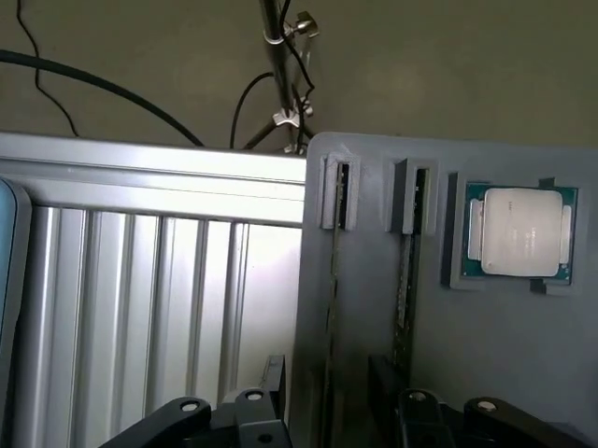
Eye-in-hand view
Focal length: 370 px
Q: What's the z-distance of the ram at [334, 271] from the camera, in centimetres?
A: 18.5 centimetres
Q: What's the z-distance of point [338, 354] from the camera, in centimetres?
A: 19.0 centimetres
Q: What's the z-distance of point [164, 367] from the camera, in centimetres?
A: 19.7 centimetres
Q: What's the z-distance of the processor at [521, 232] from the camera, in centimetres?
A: 17.5 centimetres
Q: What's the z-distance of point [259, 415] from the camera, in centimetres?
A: 8.9 centimetres
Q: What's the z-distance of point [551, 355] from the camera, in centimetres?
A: 18.9 centimetres
